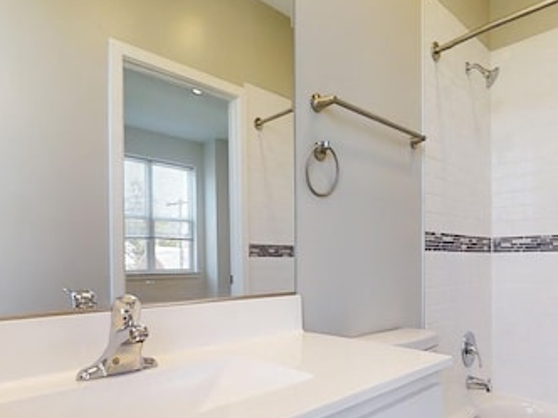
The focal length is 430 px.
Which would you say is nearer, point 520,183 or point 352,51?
point 352,51

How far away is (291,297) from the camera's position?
1277mm

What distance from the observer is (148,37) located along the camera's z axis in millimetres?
1114

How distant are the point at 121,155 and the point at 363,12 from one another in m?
1.05

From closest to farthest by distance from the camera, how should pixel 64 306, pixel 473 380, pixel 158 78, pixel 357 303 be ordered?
pixel 64 306 < pixel 158 78 < pixel 357 303 < pixel 473 380

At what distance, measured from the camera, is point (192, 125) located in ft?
3.87

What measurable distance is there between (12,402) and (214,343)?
0.45 metres

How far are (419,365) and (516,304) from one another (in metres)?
1.60

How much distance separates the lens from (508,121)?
222 cm

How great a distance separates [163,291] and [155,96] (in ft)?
1.51

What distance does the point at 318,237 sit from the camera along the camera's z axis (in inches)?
54.9

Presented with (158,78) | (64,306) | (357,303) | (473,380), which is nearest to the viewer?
(64,306)

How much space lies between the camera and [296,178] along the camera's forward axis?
136 cm

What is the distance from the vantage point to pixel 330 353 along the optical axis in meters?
0.96

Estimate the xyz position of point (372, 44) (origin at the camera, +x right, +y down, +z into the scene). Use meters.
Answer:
(0.36, -0.59, 1.63)

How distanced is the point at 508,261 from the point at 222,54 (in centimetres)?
175

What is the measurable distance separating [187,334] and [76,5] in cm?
74

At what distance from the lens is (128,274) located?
1004 millimetres

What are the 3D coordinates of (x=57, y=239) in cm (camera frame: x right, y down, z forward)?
(-42, 7, 93)

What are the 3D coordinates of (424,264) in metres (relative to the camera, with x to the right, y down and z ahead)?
(0.63, 0.24, 1.76)

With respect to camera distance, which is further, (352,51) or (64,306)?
(352,51)

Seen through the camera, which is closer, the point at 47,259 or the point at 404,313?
the point at 47,259

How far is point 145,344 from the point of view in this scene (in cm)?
98
